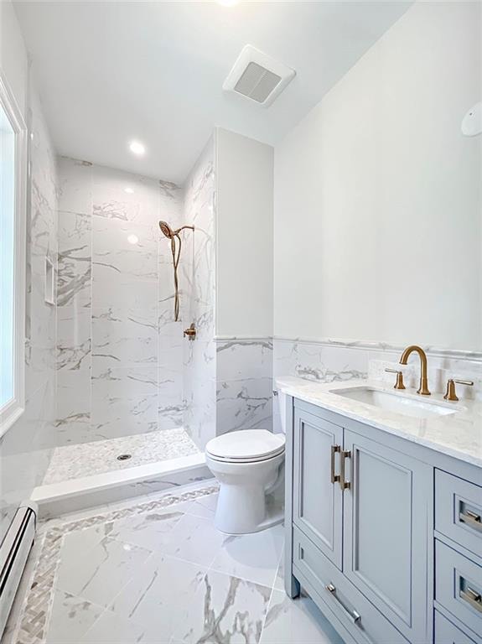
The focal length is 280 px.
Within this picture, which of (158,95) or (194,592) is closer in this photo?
(194,592)

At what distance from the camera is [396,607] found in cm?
76

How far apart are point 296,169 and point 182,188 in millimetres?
1433

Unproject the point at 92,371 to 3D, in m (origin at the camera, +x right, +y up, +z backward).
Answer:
(-1.36, -0.46, -2.59)

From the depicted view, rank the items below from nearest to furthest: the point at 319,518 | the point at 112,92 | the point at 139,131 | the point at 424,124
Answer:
the point at 319,518 → the point at 424,124 → the point at 112,92 → the point at 139,131

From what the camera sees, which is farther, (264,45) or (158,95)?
(158,95)

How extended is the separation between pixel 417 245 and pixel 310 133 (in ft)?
3.84

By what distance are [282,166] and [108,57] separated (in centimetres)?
125

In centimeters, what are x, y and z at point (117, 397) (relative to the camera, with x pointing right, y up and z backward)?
(-117, -72, -268)

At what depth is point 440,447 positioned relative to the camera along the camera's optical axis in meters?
0.65

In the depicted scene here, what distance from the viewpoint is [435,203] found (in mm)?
1194

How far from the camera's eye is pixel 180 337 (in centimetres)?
296

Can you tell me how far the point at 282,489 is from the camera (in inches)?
75.8

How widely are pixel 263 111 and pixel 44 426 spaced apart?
2633 millimetres

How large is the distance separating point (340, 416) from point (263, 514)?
1.07 m

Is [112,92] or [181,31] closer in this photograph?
[181,31]

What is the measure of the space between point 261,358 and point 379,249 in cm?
116

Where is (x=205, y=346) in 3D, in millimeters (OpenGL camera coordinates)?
(-282, -198, -2260)

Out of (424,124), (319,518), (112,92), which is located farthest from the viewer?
(112,92)

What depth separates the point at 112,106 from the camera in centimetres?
188

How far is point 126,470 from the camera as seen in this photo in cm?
197

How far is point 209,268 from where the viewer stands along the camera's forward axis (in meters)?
2.16

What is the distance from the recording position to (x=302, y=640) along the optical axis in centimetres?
103
